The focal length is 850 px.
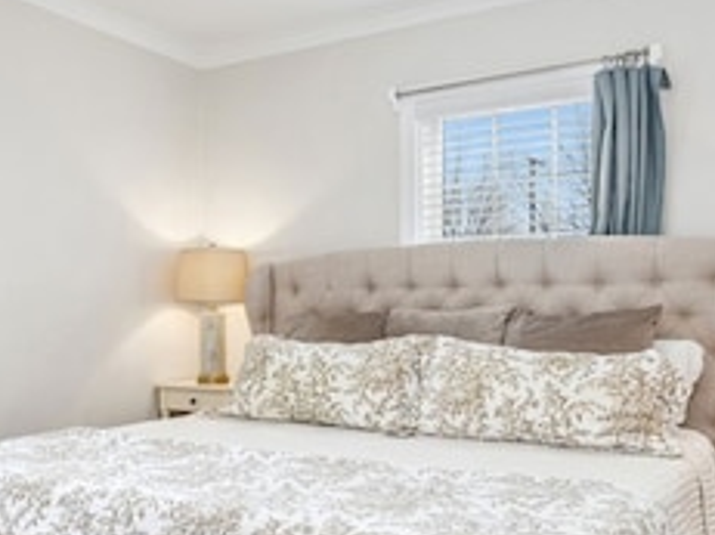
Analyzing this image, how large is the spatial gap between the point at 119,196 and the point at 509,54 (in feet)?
6.25

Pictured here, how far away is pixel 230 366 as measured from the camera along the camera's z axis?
4478mm

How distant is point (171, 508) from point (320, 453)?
773mm

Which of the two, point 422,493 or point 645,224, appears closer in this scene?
point 422,493

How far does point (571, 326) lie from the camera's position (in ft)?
10.1

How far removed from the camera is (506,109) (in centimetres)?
389

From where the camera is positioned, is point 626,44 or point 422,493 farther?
point 626,44

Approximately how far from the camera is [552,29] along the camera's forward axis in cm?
376

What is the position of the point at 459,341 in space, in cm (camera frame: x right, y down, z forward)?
(35, 28, 307)

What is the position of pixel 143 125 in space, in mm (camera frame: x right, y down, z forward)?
(-1082, -692, 4299)

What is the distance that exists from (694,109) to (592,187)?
46cm

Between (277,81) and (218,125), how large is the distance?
42 centimetres

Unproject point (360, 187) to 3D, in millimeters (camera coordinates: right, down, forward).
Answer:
(-1, -365, 4174)

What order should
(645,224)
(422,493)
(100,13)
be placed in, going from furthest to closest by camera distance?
(100,13) → (645,224) → (422,493)

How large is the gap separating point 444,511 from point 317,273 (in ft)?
7.85

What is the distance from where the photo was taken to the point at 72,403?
3769mm

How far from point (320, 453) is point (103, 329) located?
1857 millimetres

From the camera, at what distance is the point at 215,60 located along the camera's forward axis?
15.2ft

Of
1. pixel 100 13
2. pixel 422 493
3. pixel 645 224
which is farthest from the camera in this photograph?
pixel 100 13

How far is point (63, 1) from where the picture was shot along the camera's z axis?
3.83 m

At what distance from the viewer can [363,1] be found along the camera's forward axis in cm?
401

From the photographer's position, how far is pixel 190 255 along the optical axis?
4.25 meters
